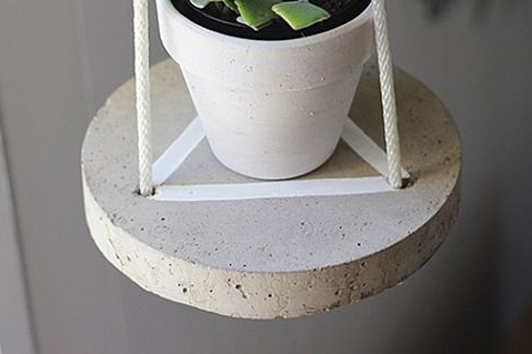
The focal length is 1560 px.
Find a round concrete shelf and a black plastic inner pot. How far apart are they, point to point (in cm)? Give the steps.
Round concrete shelf: pixel (269, 230), depth ≈ 72.2 cm
Black plastic inner pot: pixel (280, 27), depth ≈ 72.7 cm
Offset in the image plane ≈ 9.4 cm
Depth offset = 72.7 - 72.2 = 0.5 cm
Distance = √(offset in the image plane² + depth offset²) = √(9.4² + 0.5²) = 9.4 cm
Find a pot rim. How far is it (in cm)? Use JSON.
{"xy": [248, 41], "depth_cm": 71.6}
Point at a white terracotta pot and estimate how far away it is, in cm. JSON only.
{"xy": [268, 90], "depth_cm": 72.7}
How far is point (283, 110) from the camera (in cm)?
74.0
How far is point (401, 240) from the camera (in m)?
0.712
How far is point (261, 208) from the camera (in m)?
0.740
